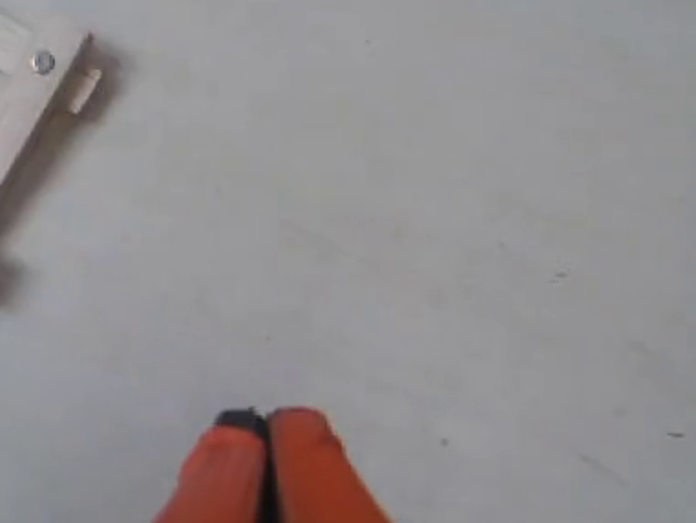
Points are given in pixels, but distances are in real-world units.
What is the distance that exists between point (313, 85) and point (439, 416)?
125 millimetres

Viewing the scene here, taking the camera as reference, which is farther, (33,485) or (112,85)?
(112,85)

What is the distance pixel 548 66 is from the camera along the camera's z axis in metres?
0.331

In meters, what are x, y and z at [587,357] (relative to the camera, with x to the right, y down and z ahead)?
(0.080, 0.032, 0.314)

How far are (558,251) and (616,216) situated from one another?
2.4 cm

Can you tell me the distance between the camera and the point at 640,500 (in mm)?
306

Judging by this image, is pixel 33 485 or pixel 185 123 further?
pixel 185 123

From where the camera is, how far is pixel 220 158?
32.0 cm

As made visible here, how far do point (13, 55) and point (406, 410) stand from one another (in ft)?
0.616

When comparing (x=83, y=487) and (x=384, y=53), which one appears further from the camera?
(x=384, y=53)

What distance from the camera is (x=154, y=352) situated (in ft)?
1.006

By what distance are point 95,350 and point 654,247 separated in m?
0.196

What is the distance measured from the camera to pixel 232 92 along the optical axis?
32.4cm

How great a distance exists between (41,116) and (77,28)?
3.4cm

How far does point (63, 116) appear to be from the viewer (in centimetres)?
31.9

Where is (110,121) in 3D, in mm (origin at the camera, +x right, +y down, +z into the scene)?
(-86, -51, 320)

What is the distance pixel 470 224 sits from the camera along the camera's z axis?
1.050 feet

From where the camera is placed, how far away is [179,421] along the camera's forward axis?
0.303 meters

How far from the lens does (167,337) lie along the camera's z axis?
30.8 centimetres

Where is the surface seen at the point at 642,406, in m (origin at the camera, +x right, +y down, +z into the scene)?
(0.097, 0.048, 0.312)

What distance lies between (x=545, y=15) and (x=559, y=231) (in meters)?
0.080
